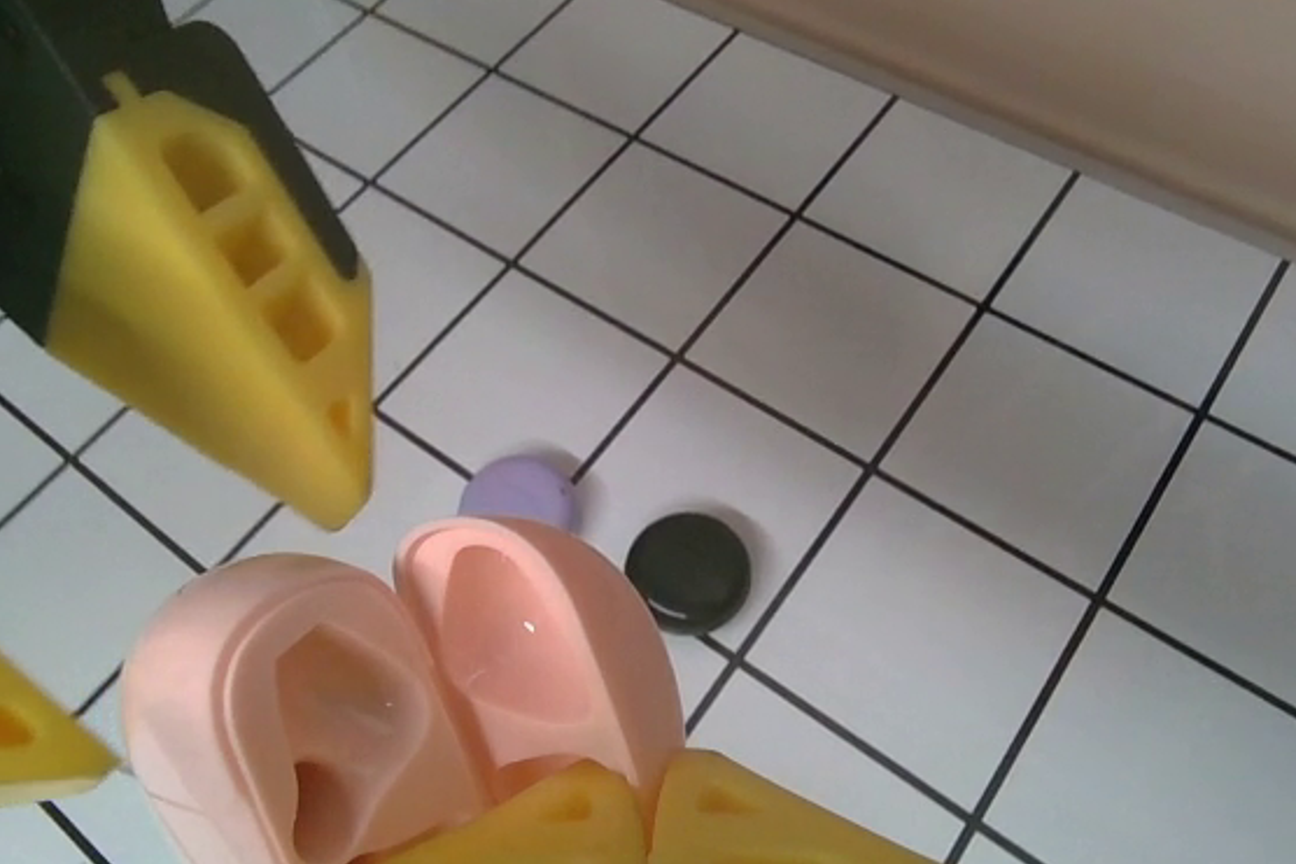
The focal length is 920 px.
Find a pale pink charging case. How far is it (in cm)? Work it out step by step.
Position in the image: (320, 718)
Edges: (145, 788), (645, 609)
Span in pixels = sqrt((645 - 145)^2 + (788 - 609)^2) = 531 px
Physical span ≈ 4.8 cm
Depth = focal length * physical span / span in pixels = 920 * 4.8 / 531 = 8.3 cm
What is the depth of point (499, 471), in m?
0.378
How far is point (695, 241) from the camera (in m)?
0.449
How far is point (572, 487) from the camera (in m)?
0.380
